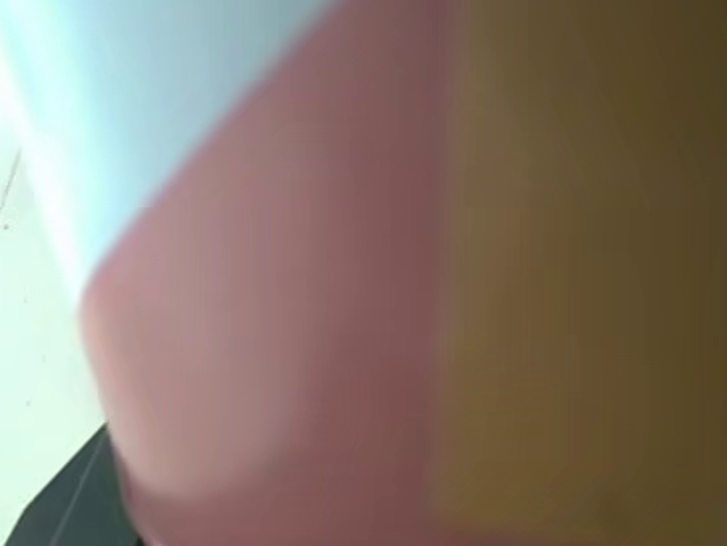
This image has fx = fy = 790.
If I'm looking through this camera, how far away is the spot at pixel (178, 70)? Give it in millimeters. Estimated at 66 millimeters.
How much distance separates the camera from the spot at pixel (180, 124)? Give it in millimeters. Looks like 65 millimeters.
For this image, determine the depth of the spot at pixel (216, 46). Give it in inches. I'd say 2.4 inches.
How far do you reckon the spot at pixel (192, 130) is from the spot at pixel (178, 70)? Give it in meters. 0.006 meters or so.
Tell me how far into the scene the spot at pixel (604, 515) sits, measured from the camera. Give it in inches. Looks like 2.0 inches.
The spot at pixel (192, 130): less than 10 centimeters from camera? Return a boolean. true
